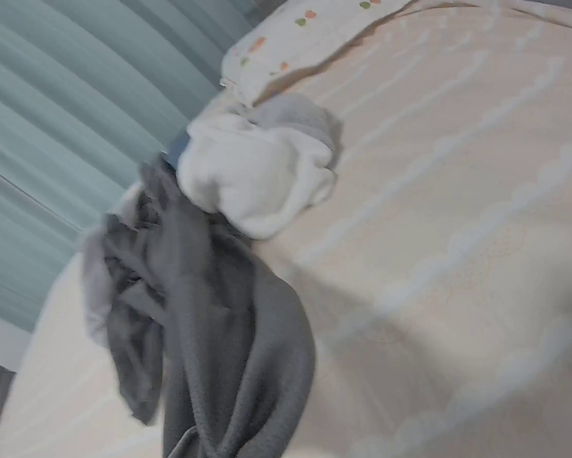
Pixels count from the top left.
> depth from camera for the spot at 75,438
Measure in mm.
231
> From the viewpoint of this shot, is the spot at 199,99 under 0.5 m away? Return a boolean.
false
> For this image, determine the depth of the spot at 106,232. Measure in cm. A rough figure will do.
31
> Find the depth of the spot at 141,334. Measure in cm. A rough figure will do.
27
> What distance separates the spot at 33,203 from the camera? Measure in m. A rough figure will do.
1.20
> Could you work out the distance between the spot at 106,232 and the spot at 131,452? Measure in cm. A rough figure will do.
28
